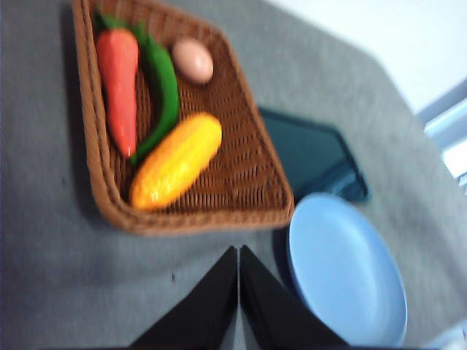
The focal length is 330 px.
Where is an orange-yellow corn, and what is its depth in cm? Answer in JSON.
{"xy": [176, 160], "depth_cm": 29.3}
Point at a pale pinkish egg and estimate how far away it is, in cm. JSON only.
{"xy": [192, 60], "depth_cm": 41.4}
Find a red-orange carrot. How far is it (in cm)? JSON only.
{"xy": [120, 79], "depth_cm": 31.9}
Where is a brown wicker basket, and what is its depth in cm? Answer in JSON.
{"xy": [241, 182], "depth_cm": 37.2}
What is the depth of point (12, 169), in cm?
26.5
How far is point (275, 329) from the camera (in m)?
0.071
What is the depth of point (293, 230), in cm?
41.0
